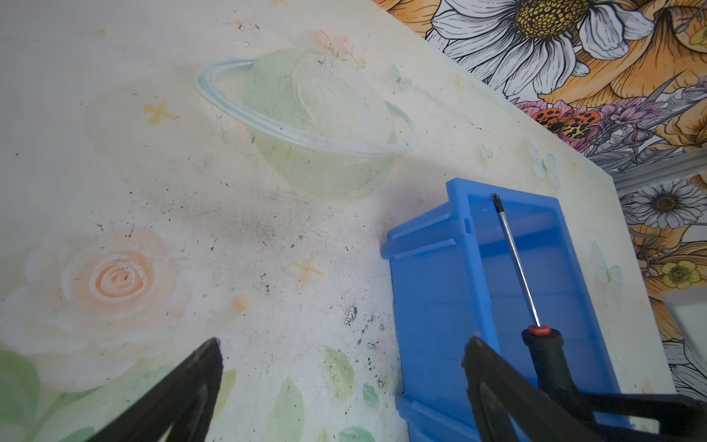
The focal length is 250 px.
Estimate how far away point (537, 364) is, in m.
0.185
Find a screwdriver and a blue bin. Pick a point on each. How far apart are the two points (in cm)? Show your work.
Screwdriver: at (543, 339), depth ≈ 18.1 cm
Blue bin: at (457, 293), depth ≈ 18.6 cm
Difference across the image ≈ 6.8 cm
Depth difference = 18.6 − 18.1 = 0.5 cm
Straight-line distance = √(difference across the image² + depth difference²) = √(6.8² + 0.5²) = 6.8 cm
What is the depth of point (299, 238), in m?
0.240
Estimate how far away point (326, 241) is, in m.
0.252
